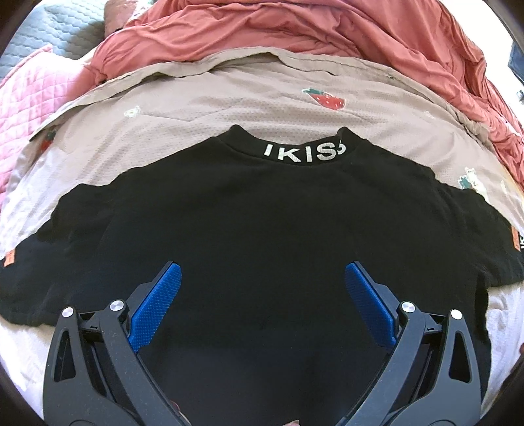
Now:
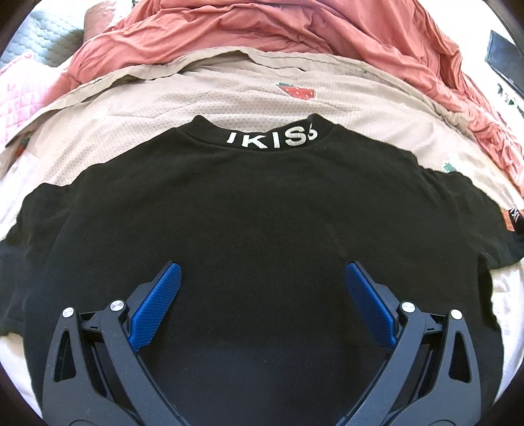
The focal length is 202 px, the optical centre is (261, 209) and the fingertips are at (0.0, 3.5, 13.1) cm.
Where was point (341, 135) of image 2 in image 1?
[367, 151]
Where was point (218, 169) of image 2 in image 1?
[254, 179]
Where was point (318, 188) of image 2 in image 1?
[343, 204]
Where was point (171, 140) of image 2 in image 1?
[211, 149]
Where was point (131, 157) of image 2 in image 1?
[173, 163]
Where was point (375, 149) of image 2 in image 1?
[396, 165]
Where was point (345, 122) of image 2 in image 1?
[371, 134]
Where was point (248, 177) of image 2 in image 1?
[283, 190]
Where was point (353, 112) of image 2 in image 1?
[379, 124]
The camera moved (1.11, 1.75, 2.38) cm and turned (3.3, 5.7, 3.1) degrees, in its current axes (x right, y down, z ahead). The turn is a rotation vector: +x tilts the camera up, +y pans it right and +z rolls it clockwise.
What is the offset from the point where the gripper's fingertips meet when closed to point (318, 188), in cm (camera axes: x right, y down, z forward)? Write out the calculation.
Same point in image 1: (343, 204)
Lens distortion: small
Corrected for the turn = (343, 204) rotated by (-3.3, -5.7, -3.1) degrees = (320, 212)
Parallax in y = 212 - 188 = 24 px
Pixels from centre = 212 - 209 = 3 px
Depth = (focal length * move down - pixels from centre * move ahead) / parallax = (202 * 1.75 - 3 * 2.38) / 24 = (353.5 - 7.14) / 24 = 346.36 / 24 = 14.4 cm
Right of the camera = (x - centre x) * depth / focal length = (318 - 261) * 14.4 / 202 = 4.1 cm
Down from the camera = (y - centre y) * depth / focal length = (188 - 209) * 14.4 / 202 = -1.5 cm
From the fingertips = (right, down, depth) - fingertips = (4.1, -1.5, 14.4) - (0.0, 3.5, 13.1) = (4.1, -5.0, 1.3) cm
Would closing now pinch that exact spot? no
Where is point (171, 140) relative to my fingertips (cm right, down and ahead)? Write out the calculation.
Same point in image 1: (211, 149)
Lens distortion: too large to triangulate
Depth by eye ~ 16.5 cm
Right of the camera ~ -8.3 cm
Down from the camera ~ -6.3 cm
From the fingertips = (right, down, depth) - fingertips = (-8.3, -6.3, 16.5) - (0.0, 3.5, 13.1) = (-8.3, -9.8, 3.4) cm
Would closing now pinch that exact spot? no
